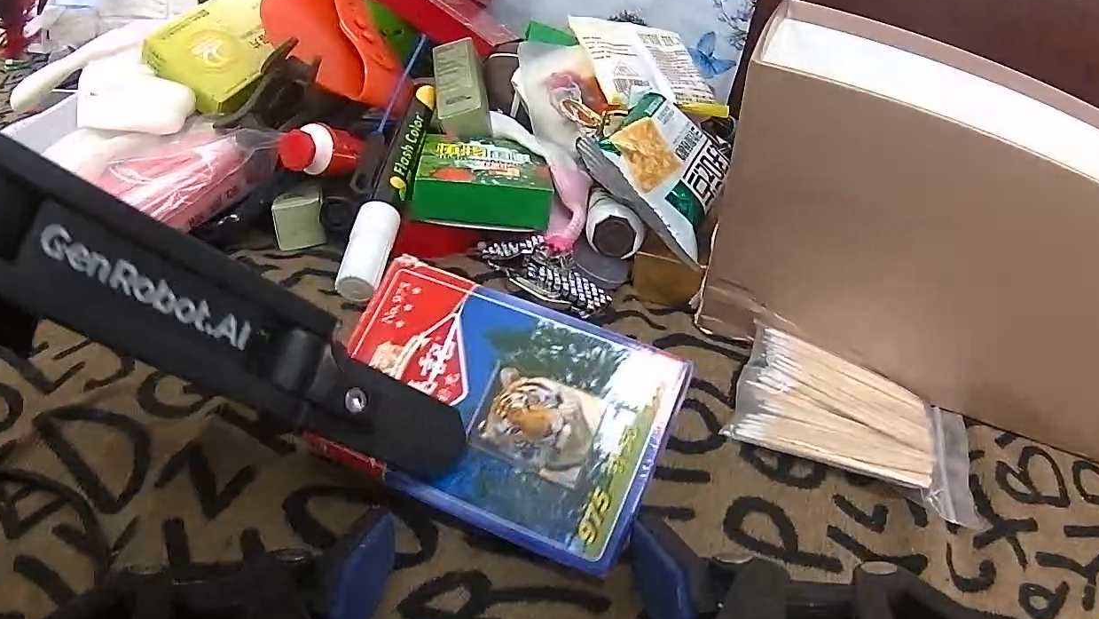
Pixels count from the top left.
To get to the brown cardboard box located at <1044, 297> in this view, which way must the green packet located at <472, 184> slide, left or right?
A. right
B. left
A
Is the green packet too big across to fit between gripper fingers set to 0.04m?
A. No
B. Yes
B
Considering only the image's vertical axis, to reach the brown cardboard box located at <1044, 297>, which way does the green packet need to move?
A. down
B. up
A
